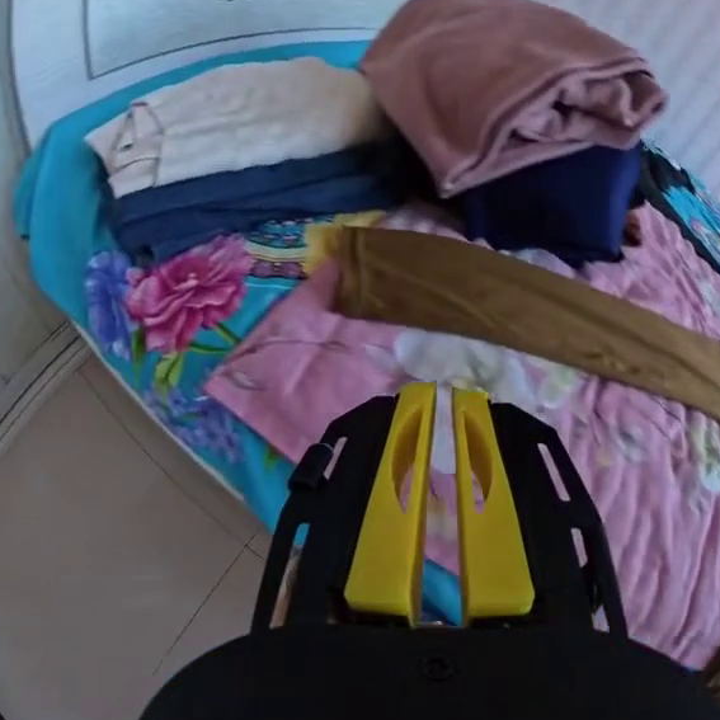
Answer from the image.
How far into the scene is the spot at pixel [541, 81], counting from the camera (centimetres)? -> ~24.2 centimeters
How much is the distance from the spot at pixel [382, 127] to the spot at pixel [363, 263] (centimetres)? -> ~20.5 centimeters
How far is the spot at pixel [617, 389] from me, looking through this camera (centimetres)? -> ~32.3 centimeters
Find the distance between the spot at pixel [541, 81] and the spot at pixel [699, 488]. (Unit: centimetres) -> ~48.3 centimeters
